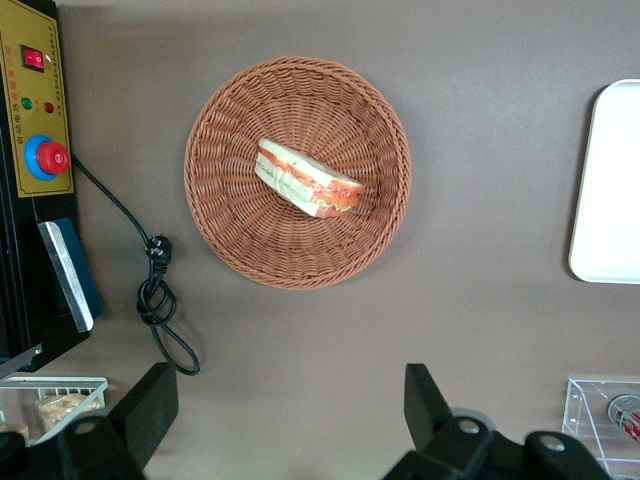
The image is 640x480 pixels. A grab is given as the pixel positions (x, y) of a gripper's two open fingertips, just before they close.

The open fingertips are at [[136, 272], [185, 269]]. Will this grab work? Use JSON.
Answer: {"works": true}

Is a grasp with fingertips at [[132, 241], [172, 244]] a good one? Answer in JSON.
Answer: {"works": false, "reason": "off_balance"}

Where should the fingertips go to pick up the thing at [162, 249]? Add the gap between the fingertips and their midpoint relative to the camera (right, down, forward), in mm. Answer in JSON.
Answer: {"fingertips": [[136, 278], [175, 279]], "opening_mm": 62, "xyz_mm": [-256, 52, 592]}

